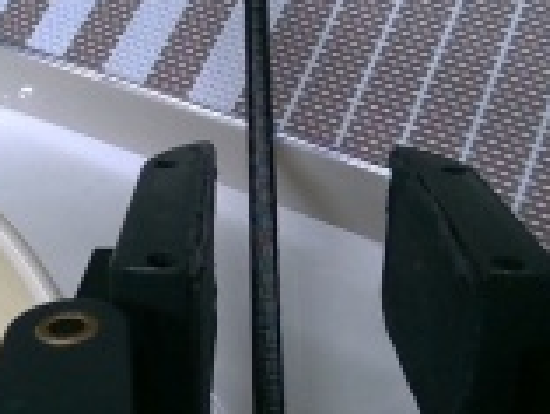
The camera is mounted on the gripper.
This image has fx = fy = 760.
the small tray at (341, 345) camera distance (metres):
0.146
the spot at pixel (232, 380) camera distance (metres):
0.148
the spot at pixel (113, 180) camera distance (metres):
0.164
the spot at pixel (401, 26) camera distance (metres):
0.173
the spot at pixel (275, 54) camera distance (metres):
0.174
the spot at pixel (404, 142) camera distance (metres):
0.162
